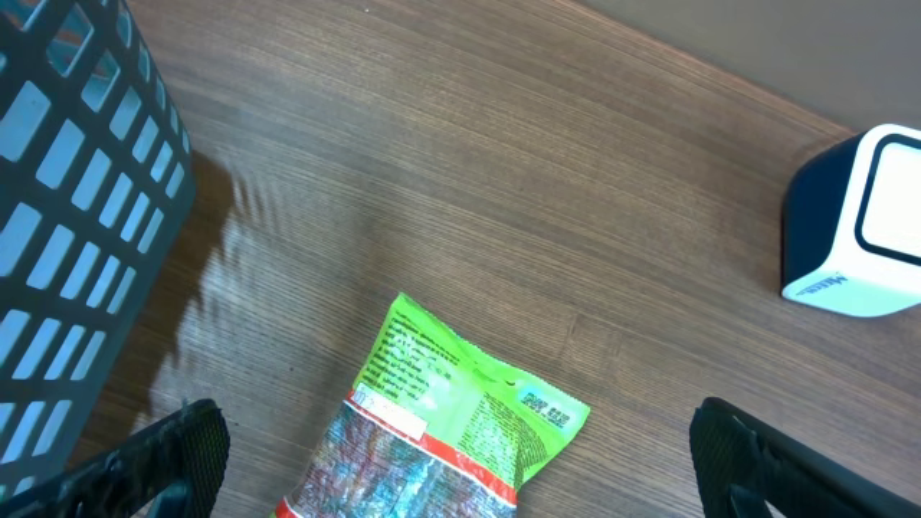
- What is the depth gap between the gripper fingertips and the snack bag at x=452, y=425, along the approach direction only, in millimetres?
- approximately 130 millimetres
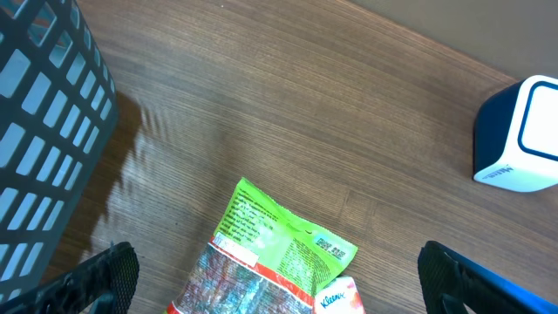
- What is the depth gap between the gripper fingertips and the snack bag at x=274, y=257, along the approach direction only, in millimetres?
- approximately 130 millimetres
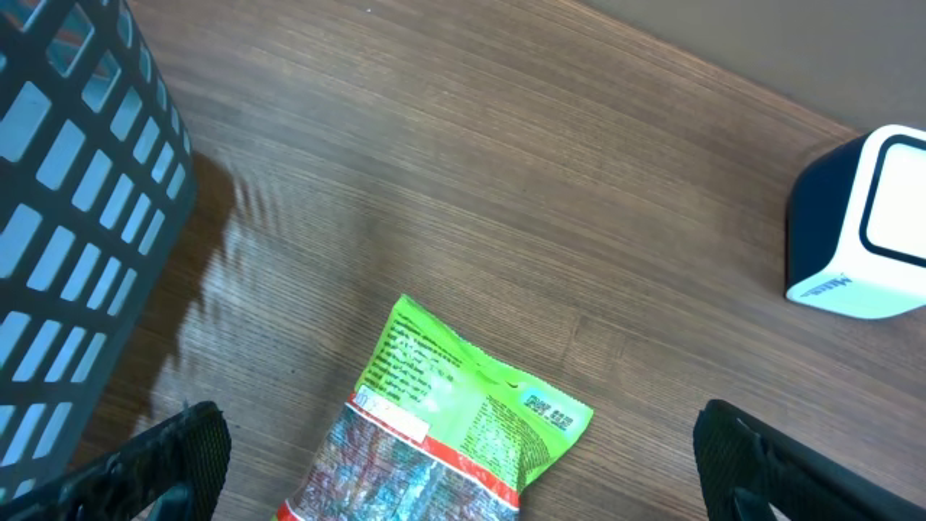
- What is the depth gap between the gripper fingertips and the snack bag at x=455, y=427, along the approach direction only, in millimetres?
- approximately 130 millimetres
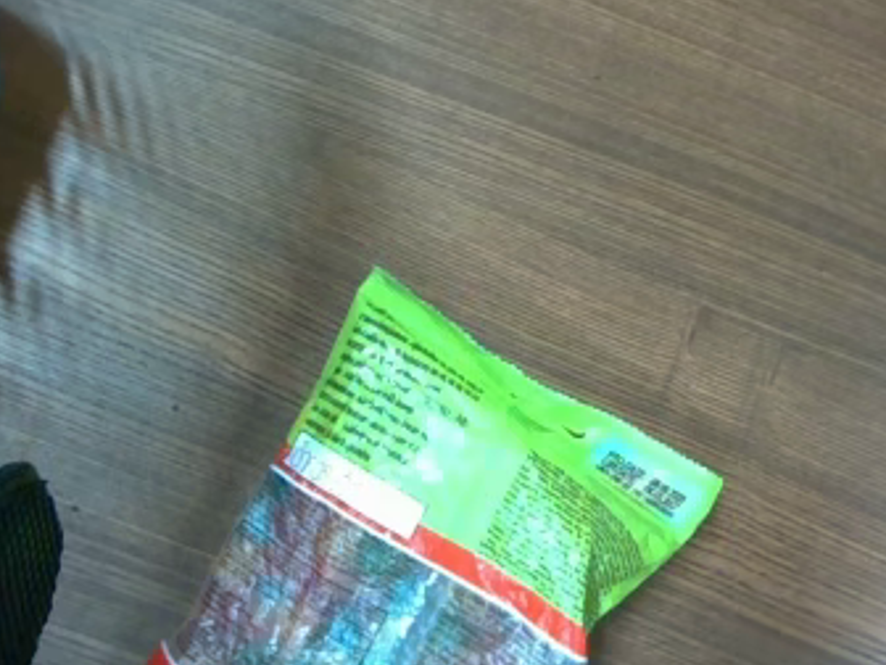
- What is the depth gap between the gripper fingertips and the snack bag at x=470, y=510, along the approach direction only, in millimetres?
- approximately 130 millimetres
